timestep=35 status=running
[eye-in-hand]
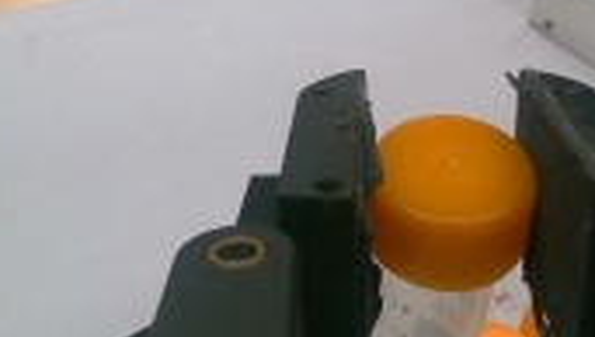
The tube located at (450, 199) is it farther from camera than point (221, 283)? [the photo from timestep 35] yes
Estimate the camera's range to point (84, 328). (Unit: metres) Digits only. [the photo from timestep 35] 0.298
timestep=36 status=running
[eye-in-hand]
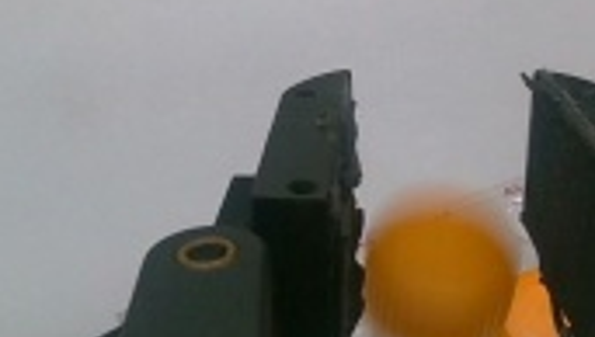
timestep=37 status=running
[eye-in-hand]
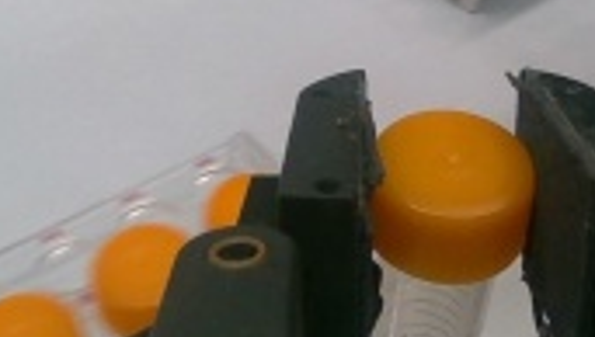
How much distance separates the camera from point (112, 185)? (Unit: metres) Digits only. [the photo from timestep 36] 0.311
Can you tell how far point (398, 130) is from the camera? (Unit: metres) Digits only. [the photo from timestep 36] 0.335
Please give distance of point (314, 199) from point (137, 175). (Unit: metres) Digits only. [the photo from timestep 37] 0.258
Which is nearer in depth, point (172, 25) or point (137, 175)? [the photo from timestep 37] point (137, 175)
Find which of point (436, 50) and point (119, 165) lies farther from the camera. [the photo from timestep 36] point (436, 50)
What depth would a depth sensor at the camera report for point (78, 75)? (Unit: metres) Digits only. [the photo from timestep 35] 0.411
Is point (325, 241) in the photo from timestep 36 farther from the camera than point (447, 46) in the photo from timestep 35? no
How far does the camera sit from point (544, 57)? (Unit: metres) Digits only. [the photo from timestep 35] 0.446
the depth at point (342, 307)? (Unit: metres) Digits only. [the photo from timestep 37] 0.082
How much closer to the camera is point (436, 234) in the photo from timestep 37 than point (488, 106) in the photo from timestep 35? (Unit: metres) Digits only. 0.316
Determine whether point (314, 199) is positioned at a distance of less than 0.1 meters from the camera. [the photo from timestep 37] yes
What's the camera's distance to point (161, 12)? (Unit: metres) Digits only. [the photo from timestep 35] 0.458
